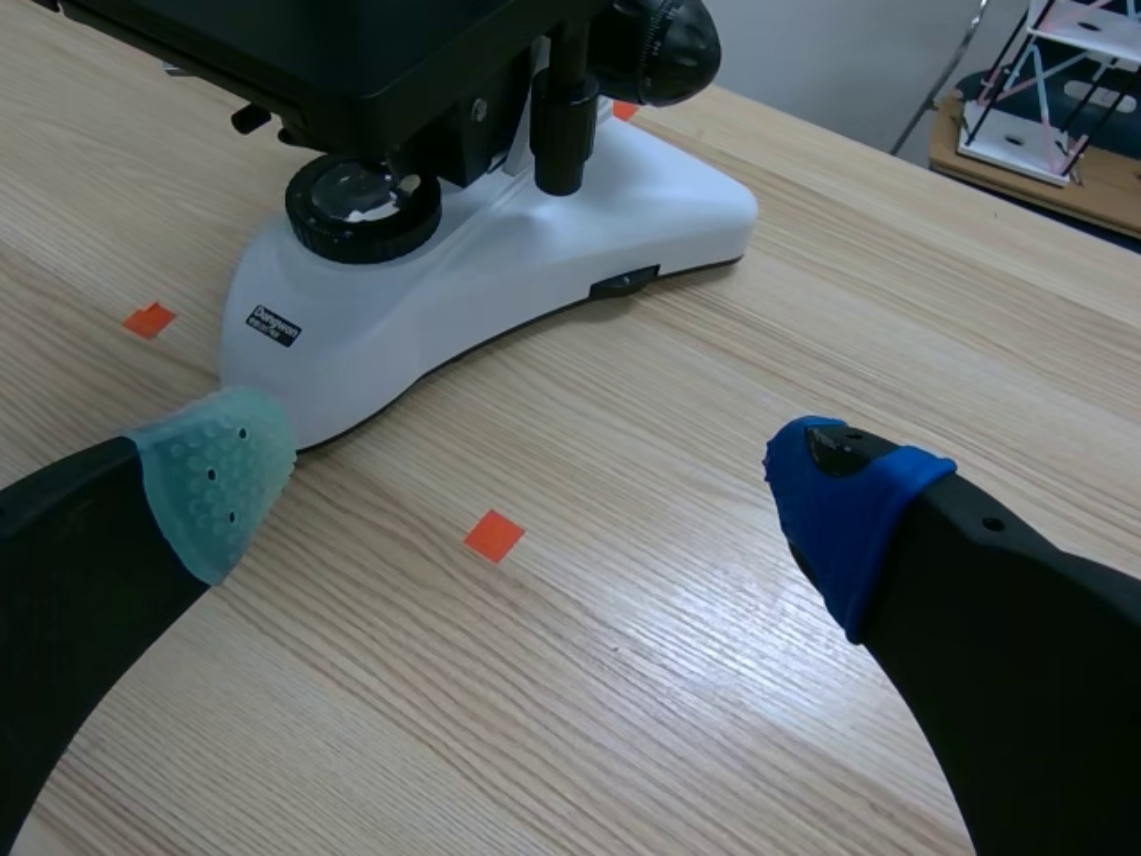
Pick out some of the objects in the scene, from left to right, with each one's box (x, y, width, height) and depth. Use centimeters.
black and white microscope: [36, 0, 722, 448]; 32.6 cm
orange tape square: [123, 301, 53, 40]; 35.4 cm
orange tape square: [465, 510, 61, 54]; 30.9 cm

